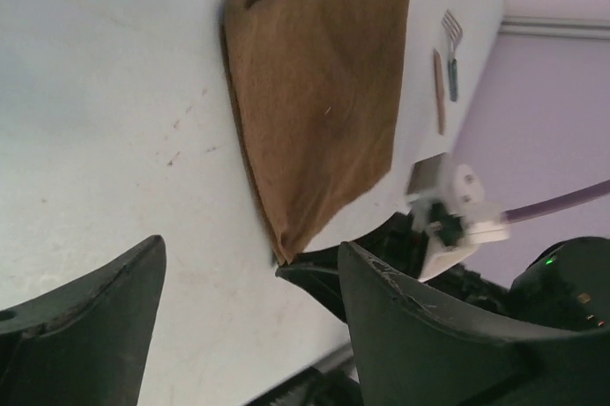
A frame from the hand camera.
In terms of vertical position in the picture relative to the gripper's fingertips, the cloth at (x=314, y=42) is further up.
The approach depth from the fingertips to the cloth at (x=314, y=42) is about 18.5 centimeters.
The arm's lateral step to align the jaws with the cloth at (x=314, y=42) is 4.6 centimeters to the right.
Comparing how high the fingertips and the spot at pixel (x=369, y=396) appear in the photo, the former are higher.
